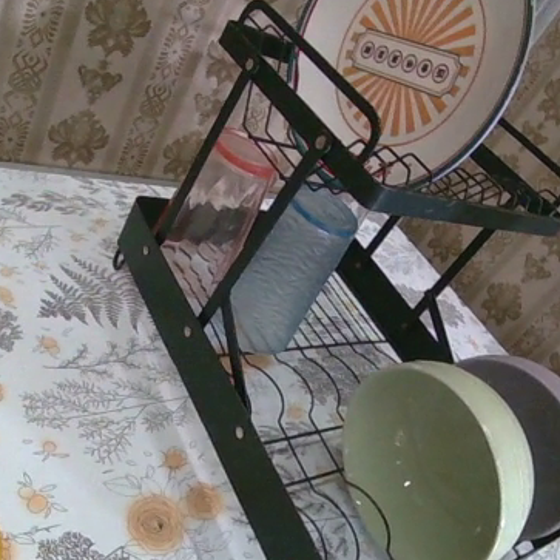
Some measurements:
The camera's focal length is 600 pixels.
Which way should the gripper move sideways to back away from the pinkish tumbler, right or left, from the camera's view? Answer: Right
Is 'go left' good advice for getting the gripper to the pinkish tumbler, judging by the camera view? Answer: Yes
